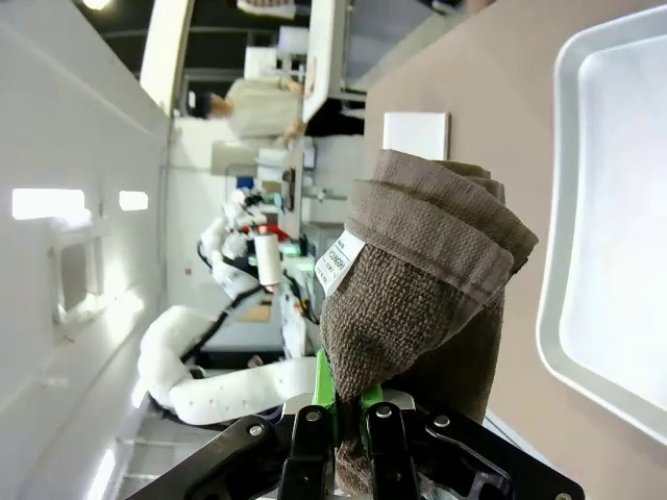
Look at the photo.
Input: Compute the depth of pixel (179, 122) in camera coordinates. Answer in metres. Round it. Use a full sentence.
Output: The estimated depth of pixel (179, 122) from the camera is 5.2m.
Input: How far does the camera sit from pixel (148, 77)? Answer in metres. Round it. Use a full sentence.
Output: In this image, the depth of pixel (148, 77) is roughly 4.8m.
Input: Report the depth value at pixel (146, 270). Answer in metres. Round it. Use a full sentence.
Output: The distance from the camera to pixel (146, 270) is 4.6m.
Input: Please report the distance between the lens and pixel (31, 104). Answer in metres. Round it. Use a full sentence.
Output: Pixel (31, 104) is at a depth of 1.7m.
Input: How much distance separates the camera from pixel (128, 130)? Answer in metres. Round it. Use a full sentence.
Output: Looking through the camera, pixel (128, 130) is about 3.6m away.
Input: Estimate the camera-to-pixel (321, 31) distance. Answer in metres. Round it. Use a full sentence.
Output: Seen from the camera, pixel (321, 31) lies at a depth of 1.7m.
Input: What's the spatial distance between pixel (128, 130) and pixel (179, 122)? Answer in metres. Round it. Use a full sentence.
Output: Pixel (128, 130) and pixel (179, 122) are 1.8m apart.
